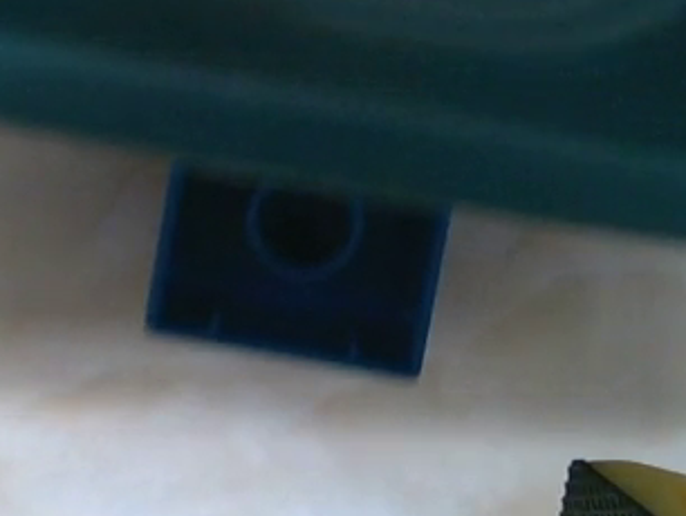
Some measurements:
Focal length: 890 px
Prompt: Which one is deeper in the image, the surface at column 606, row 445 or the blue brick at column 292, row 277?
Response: The surface at column 606, row 445

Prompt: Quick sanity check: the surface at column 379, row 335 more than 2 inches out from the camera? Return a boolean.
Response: True

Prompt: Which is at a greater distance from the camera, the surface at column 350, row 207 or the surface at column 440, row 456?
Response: The surface at column 440, row 456

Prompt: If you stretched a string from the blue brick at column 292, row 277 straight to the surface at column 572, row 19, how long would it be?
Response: Approx. 2.0 inches

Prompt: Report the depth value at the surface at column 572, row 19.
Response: Approx. 4.5 inches

